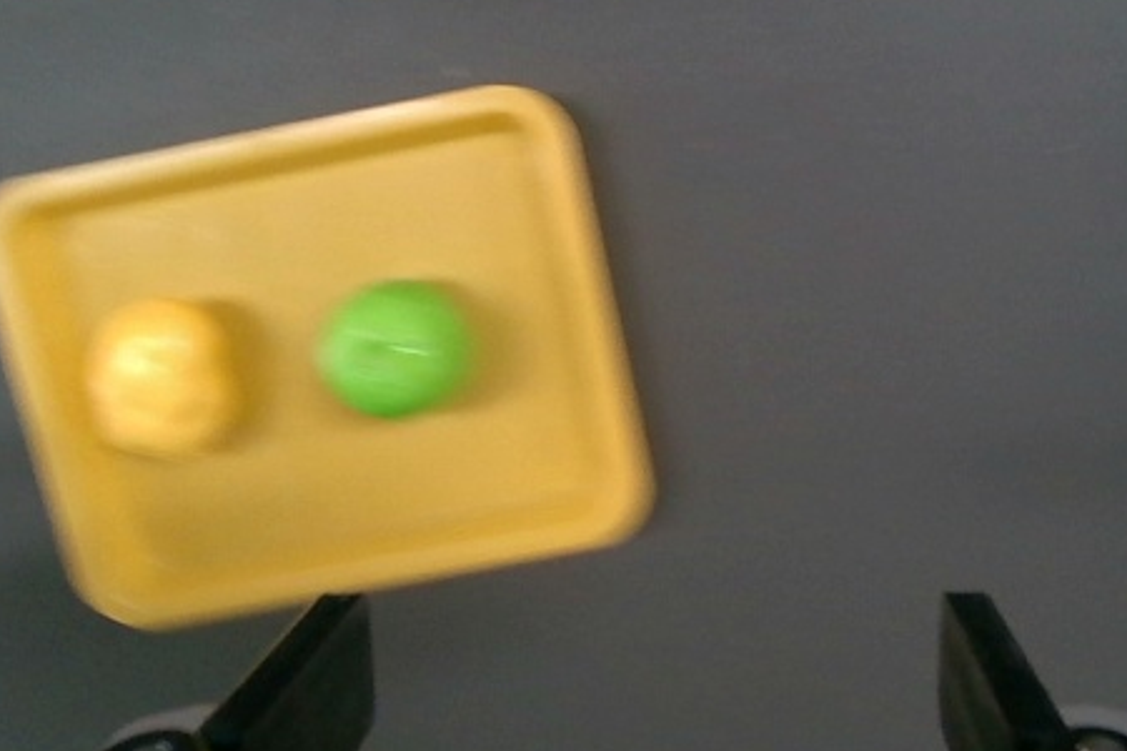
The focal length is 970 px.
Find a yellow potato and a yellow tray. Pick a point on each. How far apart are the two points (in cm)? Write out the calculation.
Yellow potato: pixel (161, 376), depth ≈ 49.8 cm
Yellow tray: pixel (457, 189), depth ≈ 54.4 cm
Gap across the image ≈ 17.5 cm
Depth gap = 54.4 - 49.8 = 4.6 cm
Distance = √(gap across the image² + depth gap²) = √(17.5² + 4.6²) = 18.1 cm
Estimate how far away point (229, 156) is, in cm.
51.3
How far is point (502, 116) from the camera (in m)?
0.52
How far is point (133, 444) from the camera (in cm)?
51.6
